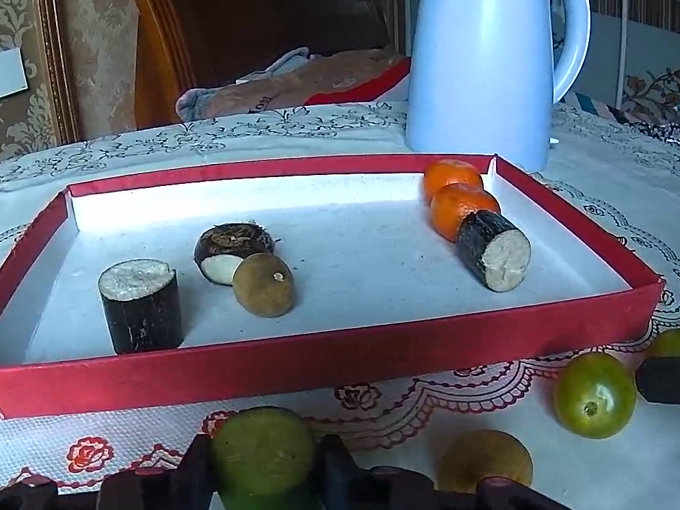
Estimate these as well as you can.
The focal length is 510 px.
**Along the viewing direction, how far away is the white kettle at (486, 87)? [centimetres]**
39.0 cm

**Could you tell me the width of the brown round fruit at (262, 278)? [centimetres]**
2.8 cm

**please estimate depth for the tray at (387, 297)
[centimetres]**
25.2 cm

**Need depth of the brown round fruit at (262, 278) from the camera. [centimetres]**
23.1 cm

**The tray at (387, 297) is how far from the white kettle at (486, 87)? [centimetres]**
27.5 cm

